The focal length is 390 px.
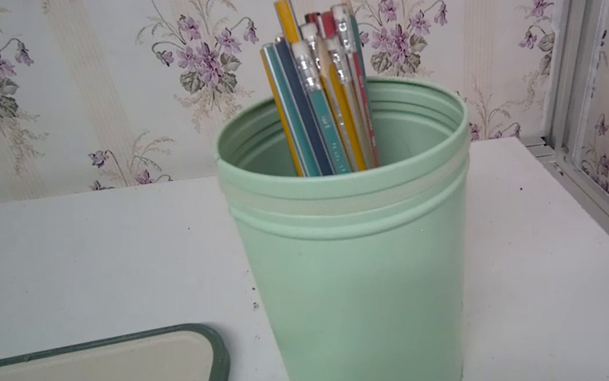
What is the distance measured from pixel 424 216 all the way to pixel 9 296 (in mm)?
368

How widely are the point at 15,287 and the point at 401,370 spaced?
34.8 cm

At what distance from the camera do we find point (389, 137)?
220 mm

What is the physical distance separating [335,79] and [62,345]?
0.268 m

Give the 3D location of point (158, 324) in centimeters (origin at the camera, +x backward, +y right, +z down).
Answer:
(-31.2, -9.9, 9.0)

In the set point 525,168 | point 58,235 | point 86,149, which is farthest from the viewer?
point 86,149

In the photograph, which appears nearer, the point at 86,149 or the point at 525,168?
the point at 525,168

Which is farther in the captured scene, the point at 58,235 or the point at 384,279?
the point at 58,235

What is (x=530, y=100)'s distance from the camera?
47.0 centimetres

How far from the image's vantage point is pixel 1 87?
51.7cm

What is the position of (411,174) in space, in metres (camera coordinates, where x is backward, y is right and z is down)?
(-0.130, 0.037, -0.005)

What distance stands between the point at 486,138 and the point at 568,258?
9.99 inches

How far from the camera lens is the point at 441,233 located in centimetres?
15.0

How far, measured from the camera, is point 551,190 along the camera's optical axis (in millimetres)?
354

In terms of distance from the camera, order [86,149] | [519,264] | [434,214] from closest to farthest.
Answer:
[434,214], [519,264], [86,149]

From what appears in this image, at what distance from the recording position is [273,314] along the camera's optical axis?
177mm

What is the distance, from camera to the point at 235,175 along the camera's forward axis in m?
0.142

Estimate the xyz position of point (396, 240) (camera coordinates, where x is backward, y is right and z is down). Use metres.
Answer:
(-0.140, 0.034, 0.017)

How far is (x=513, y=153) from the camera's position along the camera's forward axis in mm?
429

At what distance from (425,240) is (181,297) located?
0.239 meters

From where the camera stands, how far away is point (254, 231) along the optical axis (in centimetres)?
15.2

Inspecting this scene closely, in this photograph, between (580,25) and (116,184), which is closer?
(580,25)

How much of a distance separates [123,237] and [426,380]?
335 mm
